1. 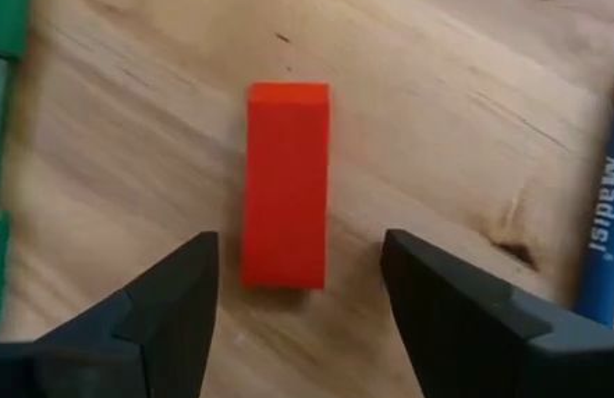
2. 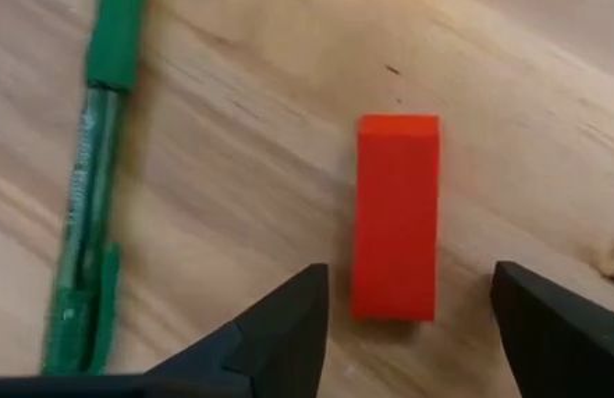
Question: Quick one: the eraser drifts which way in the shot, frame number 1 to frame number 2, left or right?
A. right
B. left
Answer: A. right

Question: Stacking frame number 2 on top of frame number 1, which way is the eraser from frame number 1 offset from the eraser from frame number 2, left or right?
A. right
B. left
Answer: B. left

